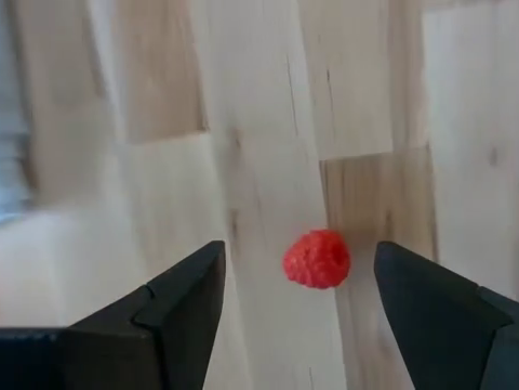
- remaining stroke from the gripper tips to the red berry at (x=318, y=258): 0.8 inches
